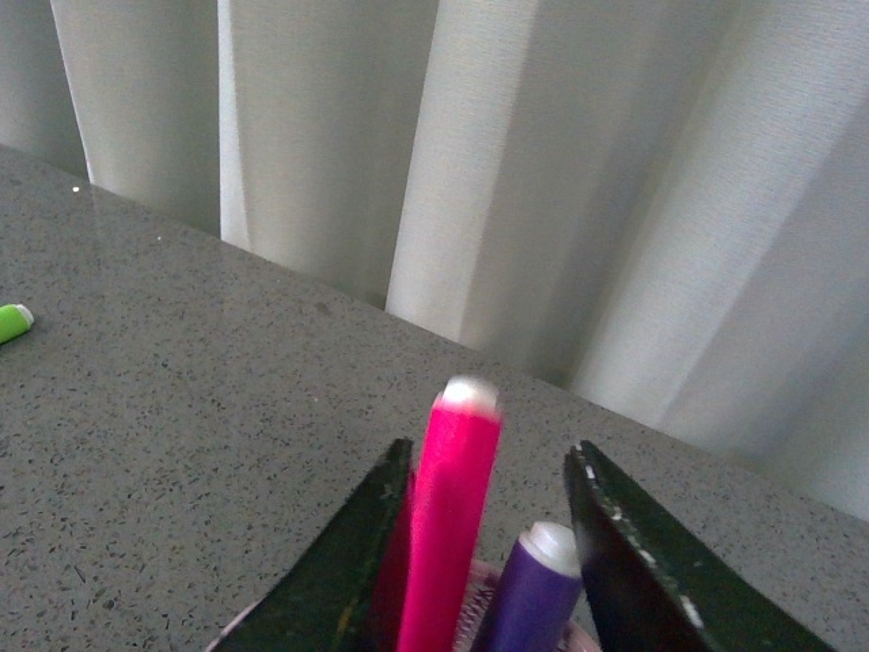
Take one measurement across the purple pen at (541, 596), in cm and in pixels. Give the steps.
Physical span ≈ 1.4 cm
Edge pixels: (500, 580), (573, 609)
Apparent span = sqrt((573 - 500)^2 + (609 - 580)^2) = 79 px
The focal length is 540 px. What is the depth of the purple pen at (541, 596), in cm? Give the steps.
Distance = focal length * physical span / apparent span = 540 * 1.4 / 79 = 9.6 cm
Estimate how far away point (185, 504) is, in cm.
22.7
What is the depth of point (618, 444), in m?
0.31
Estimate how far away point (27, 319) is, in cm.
28.8
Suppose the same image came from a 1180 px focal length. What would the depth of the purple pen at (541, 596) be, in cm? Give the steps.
Distance = focal length * physical span / apparent span = 1180 * 1.4 / 79 = 20.9 cm
